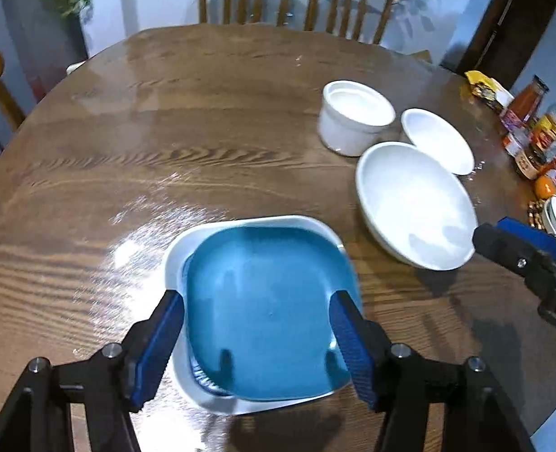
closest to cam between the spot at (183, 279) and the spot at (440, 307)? The spot at (183, 279).
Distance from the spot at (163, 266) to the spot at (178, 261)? ~1.2 centimetres.
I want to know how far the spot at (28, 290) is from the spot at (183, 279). ~17.2 centimetres.
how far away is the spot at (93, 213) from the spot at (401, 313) ~31.8 centimetres.
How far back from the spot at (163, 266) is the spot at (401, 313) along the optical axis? ~4.1 centimetres.
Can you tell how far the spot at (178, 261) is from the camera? ~20.2 centimetres.
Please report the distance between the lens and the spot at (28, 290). ~18.1 centimetres.
